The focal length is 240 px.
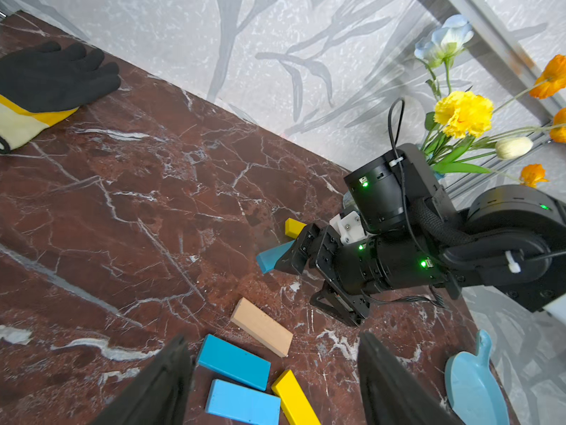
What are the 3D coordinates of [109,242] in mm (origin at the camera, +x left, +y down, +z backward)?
(220, 35, -289)

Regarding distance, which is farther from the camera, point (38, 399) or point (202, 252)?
point (202, 252)

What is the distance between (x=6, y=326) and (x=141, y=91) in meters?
0.394

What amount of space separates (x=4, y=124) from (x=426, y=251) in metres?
0.499

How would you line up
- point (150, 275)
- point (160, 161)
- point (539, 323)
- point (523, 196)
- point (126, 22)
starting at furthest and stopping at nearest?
1. point (539, 323)
2. point (126, 22)
3. point (160, 161)
4. point (150, 275)
5. point (523, 196)

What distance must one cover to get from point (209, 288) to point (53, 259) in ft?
0.584

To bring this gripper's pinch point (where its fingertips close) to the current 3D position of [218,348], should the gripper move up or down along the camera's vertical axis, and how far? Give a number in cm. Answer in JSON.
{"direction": "down", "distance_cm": 10.3}

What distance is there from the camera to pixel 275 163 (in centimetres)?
54.8

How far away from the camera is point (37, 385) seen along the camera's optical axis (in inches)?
7.99

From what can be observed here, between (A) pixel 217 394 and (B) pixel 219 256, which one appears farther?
(B) pixel 219 256

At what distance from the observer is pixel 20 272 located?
0.232m

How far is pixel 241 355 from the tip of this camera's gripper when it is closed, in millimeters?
235

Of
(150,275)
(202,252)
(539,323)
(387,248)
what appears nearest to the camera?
(387,248)

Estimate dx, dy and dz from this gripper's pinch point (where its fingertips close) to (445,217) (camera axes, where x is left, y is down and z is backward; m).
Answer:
(-0.144, -0.046, -0.116)

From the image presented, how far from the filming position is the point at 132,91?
43.2 cm

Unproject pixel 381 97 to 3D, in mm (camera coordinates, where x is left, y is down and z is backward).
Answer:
(-238, -263, -591)

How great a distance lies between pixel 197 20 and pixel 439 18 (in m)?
0.469

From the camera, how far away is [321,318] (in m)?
0.402

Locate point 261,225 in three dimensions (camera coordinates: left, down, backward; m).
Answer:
(0.041, 0.023, -0.434)

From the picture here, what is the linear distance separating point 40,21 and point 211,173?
0.394m

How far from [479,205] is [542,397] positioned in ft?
2.247

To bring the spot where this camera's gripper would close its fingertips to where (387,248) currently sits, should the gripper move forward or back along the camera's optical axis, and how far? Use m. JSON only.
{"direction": "forward", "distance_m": 0.150}

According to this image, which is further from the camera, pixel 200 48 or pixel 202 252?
pixel 200 48

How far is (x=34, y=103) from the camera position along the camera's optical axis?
0.989 ft

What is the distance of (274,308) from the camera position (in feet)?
1.205

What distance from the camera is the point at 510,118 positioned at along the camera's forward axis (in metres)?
0.650

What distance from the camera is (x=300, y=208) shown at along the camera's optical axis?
1.692 feet
